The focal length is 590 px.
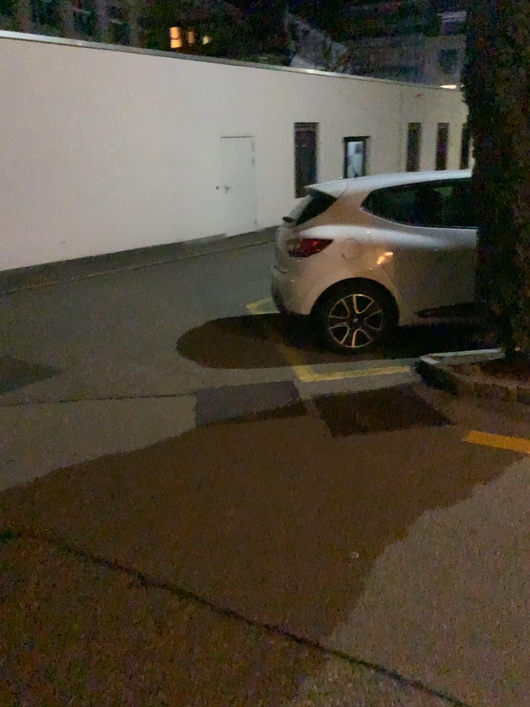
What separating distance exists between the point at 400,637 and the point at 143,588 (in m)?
0.94

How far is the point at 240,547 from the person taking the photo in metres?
2.39

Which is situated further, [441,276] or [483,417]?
[441,276]

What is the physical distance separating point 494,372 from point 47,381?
325cm

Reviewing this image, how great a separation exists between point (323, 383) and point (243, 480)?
1383 mm

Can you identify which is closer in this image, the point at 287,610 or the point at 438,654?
the point at 438,654

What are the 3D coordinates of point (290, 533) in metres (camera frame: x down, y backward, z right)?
(0.78, -2.46, 0.11)

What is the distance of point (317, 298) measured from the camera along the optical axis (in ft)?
15.3

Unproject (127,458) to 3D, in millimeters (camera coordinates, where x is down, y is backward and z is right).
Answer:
(621, -3240, -755)

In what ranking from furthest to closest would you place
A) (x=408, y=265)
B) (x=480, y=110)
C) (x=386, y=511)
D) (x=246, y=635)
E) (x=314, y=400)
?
(x=408, y=265) → (x=314, y=400) → (x=480, y=110) → (x=386, y=511) → (x=246, y=635)

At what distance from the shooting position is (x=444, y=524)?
244cm

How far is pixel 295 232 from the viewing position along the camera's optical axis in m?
4.78

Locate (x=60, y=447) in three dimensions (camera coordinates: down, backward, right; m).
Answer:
(0.59, -3.43, -1.19)

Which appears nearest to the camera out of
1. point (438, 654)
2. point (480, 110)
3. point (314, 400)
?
point (438, 654)

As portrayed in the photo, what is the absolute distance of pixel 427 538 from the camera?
236 cm

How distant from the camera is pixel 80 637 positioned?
77.8 inches

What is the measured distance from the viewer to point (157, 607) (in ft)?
6.84

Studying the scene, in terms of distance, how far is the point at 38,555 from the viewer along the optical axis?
96.0 inches

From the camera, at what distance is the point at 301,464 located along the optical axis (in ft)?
10.00

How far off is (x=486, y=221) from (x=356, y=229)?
1.30 metres

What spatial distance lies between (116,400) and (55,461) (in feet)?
2.82

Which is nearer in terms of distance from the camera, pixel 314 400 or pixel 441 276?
pixel 314 400

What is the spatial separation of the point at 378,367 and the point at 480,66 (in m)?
2.10
